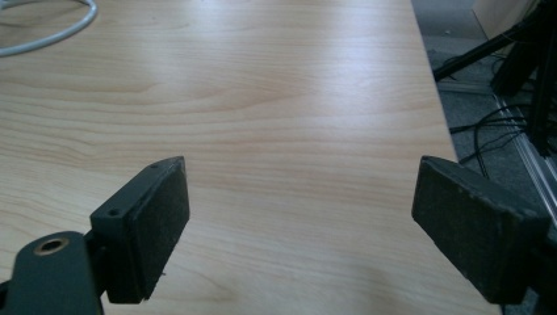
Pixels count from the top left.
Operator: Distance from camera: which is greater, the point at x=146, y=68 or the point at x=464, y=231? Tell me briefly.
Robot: The point at x=146, y=68 lies farther out.
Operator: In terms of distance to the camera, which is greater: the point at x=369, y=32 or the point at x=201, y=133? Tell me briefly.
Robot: The point at x=369, y=32 is further away.
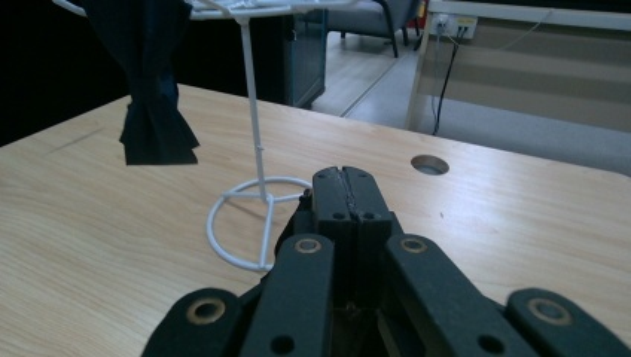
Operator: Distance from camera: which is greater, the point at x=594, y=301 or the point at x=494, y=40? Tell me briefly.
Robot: The point at x=494, y=40 lies farther out.
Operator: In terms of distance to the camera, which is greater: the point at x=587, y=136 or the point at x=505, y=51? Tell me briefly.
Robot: The point at x=587, y=136 is further away.
